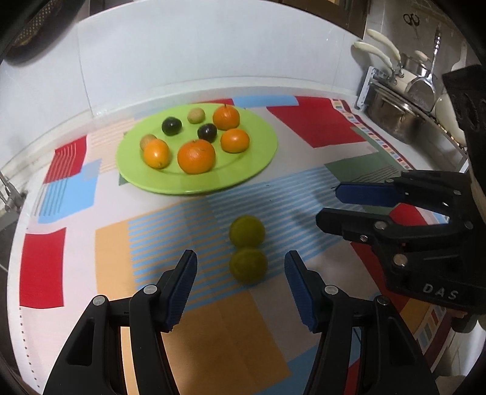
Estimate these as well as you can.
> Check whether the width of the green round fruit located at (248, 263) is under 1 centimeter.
No.
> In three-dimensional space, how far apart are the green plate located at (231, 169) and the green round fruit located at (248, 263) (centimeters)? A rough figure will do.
11 centimeters.
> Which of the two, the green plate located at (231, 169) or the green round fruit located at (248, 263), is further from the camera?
The green plate.
